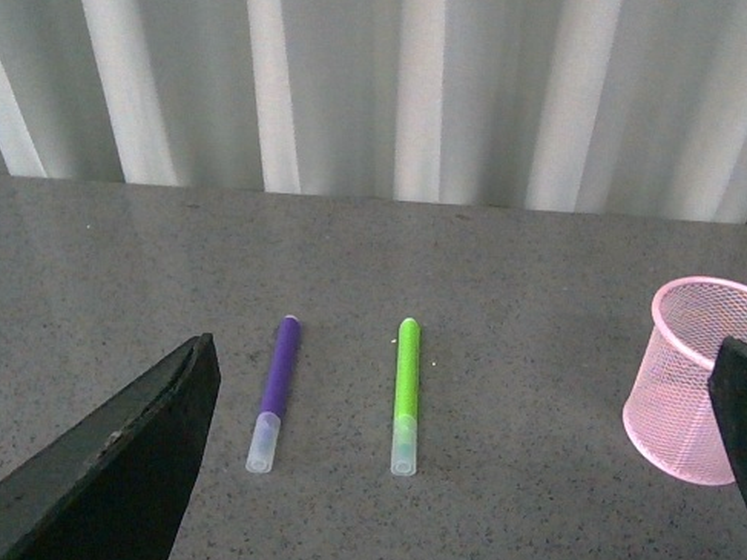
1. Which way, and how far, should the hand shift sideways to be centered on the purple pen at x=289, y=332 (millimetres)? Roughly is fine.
Left by 96 mm.
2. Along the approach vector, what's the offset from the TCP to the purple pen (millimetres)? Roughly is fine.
Roughly 290 mm.
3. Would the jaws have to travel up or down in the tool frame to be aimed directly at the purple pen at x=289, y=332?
Down.
